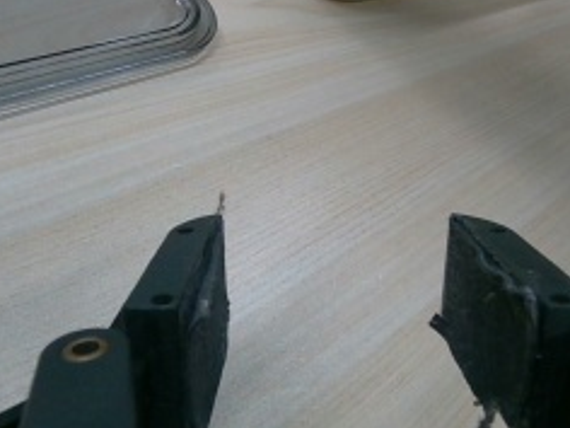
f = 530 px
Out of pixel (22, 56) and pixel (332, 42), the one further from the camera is pixel (332, 42).
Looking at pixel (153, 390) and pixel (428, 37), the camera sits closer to pixel (153, 390).
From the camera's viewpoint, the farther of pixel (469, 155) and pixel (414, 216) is pixel (469, 155).
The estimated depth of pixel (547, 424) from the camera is 74 millimeters.
